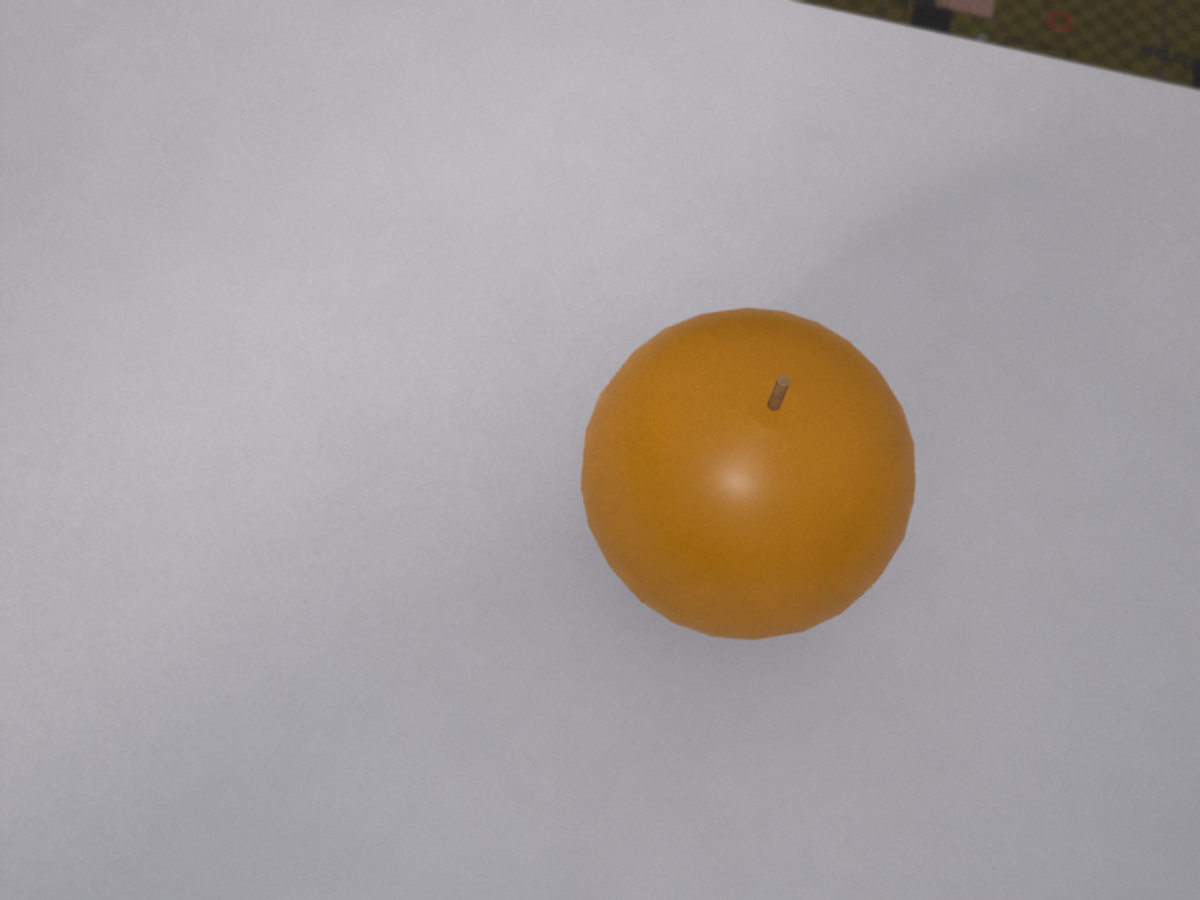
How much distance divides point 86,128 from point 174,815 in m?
0.184

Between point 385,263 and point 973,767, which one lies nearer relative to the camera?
point 973,767

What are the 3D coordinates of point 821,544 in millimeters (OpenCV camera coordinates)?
(42, 18, 244)

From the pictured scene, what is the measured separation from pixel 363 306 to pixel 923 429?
0.472 ft

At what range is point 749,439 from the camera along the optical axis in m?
0.242

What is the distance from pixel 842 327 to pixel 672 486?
0.105m

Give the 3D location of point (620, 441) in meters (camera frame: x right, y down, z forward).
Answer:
(0.004, -0.002, 0.253)

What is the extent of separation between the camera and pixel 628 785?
27.7cm

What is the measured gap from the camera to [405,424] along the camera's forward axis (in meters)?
0.310

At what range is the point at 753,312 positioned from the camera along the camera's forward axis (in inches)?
10.39

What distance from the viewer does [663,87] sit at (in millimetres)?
358

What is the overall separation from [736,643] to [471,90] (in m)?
0.170

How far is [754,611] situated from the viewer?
0.824 feet

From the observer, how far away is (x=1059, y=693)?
29.2 centimetres

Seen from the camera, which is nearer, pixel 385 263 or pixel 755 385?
pixel 755 385

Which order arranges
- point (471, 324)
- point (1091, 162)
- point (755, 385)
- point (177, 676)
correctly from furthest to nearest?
point (1091, 162) → point (471, 324) → point (177, 676) → point (755, 385)

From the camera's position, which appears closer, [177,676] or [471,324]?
[177,676]

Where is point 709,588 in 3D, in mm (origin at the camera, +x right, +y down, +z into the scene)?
(21, 27, 248)

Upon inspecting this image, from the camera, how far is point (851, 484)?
24.4 cm

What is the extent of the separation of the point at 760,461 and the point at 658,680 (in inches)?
2.77

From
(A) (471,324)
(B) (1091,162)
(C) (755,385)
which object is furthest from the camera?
(B) (1091,162)

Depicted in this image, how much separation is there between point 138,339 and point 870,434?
7.14 inches

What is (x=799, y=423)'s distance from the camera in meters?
0.243
